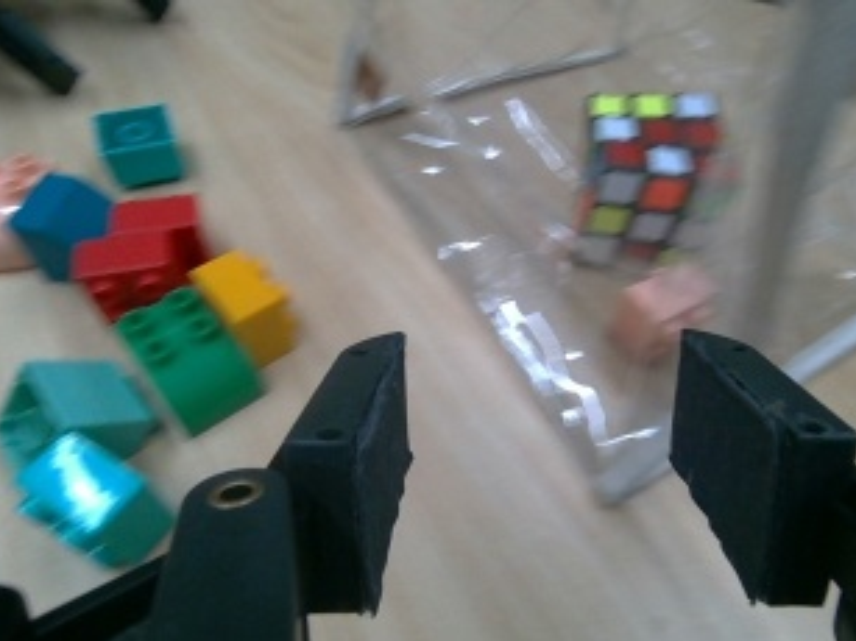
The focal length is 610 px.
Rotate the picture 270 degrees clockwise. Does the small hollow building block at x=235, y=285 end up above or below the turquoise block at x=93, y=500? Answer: above
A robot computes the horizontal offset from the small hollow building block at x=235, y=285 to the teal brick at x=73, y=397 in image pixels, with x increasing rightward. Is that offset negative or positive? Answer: negative
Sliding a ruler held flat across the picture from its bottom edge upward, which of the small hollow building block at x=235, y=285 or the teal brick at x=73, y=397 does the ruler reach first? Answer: the teal brick
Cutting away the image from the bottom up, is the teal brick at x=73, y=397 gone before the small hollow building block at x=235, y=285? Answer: yes
